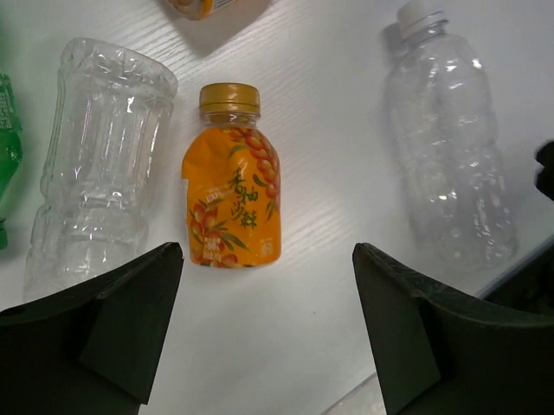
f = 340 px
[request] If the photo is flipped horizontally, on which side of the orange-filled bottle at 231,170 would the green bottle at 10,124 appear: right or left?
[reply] right
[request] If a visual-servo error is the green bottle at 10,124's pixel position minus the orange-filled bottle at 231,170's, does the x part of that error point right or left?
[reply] left
